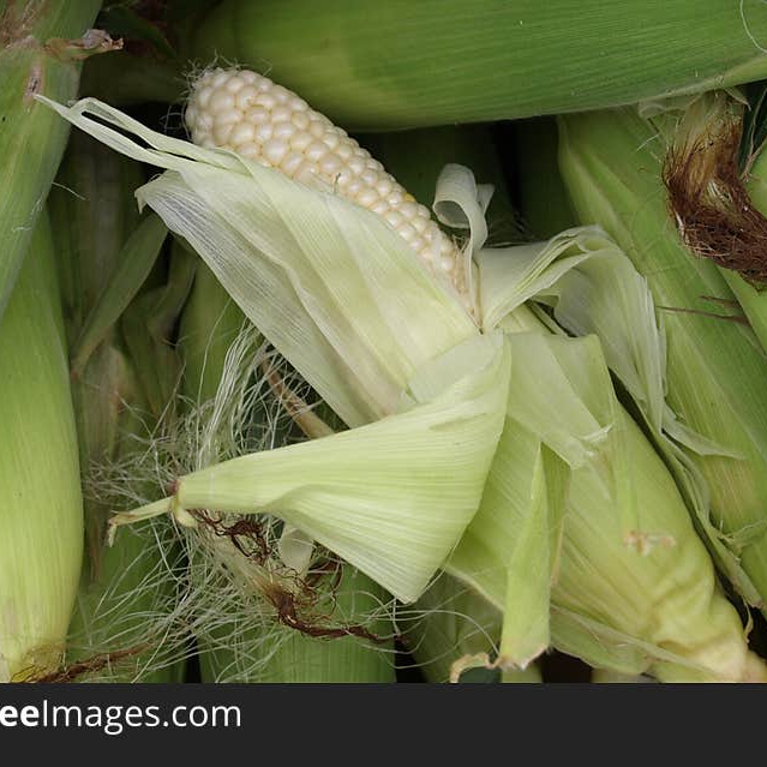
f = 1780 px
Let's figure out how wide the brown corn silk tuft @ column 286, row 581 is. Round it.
approx. 2 cm
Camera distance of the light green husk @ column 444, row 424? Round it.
approx. 52 cm
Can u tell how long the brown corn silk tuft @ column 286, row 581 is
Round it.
approx. 7 cm
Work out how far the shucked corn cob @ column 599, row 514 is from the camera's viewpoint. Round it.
approx. 54 cm
